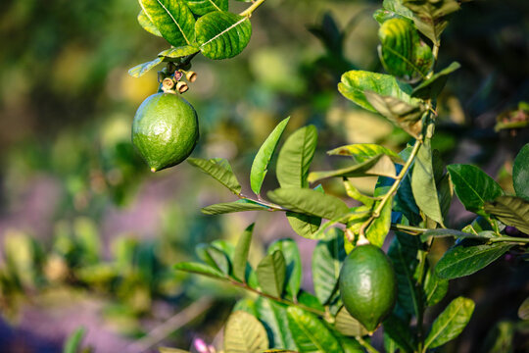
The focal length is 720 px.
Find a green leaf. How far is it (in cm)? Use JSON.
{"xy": [426, 183], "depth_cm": 50.0}
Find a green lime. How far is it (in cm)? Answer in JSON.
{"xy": [367, 285], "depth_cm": 47.4}
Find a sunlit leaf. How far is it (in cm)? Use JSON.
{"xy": [265, 157], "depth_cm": 51.6}
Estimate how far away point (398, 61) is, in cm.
46.7
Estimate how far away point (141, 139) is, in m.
0.528
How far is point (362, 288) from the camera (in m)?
0.476
